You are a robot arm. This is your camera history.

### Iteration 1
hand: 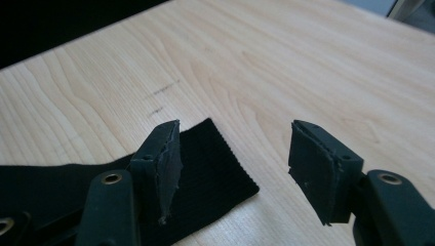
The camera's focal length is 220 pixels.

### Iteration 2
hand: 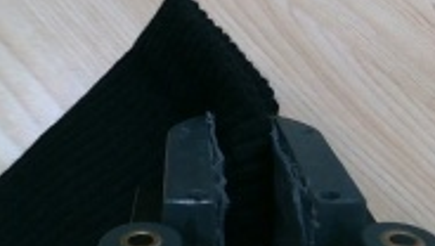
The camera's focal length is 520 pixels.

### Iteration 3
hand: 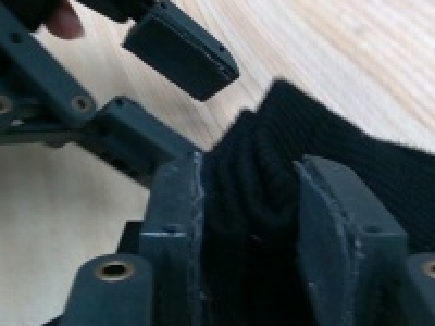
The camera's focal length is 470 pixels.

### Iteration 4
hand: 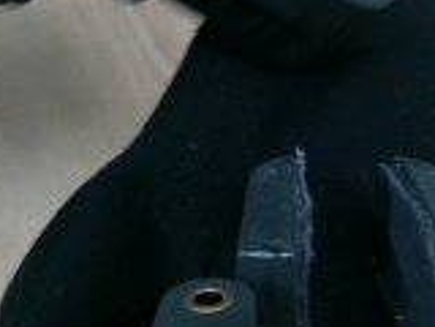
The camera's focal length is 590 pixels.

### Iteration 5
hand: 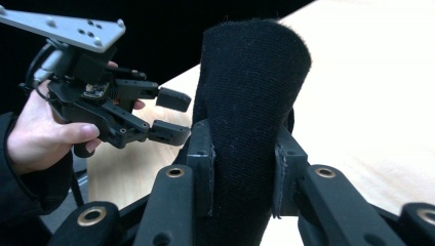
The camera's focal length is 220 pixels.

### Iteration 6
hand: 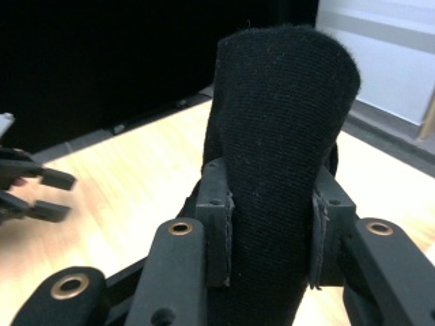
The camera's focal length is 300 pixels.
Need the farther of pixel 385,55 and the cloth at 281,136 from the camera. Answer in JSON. {"answer": "pixel 385,55"}
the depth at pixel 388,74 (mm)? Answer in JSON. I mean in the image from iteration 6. {"answer_mm": 1361}
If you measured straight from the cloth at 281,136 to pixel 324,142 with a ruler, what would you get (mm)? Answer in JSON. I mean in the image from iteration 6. {"answer_mm": 12}
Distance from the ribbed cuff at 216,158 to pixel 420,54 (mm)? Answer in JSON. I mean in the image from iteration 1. {"answer_mm": 249}
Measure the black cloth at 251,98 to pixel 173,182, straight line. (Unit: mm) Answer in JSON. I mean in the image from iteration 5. {"answer_mm": 37}
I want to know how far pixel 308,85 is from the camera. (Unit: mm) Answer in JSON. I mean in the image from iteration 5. {"answer_mm": 291}
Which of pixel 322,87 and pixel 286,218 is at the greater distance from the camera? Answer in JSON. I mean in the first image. {"answer": "pixel 322,87"}
